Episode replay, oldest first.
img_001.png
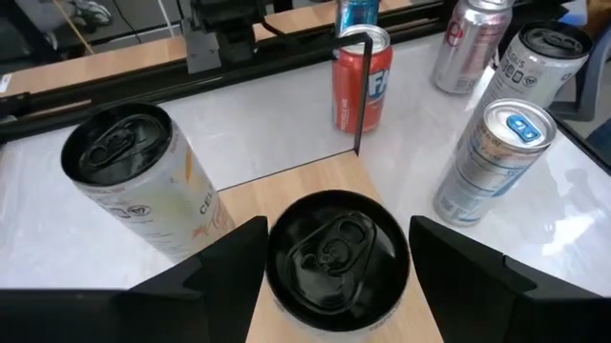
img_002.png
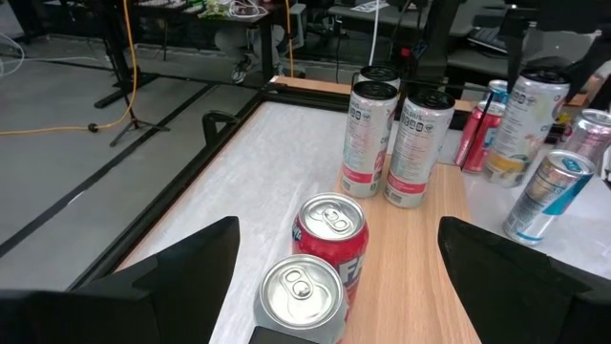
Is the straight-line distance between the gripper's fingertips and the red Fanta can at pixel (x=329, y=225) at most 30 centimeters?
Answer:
Yep.
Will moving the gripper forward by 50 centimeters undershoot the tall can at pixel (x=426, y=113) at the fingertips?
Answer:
Nope.
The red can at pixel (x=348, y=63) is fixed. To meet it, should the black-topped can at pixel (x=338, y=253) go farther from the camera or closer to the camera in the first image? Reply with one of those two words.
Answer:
Farther.
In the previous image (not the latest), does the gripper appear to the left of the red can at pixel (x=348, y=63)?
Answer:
Yep.
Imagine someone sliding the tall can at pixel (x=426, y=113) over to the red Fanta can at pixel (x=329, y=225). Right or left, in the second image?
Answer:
Left.
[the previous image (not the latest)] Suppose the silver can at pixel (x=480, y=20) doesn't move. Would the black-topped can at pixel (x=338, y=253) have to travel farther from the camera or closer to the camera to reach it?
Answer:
Farther.
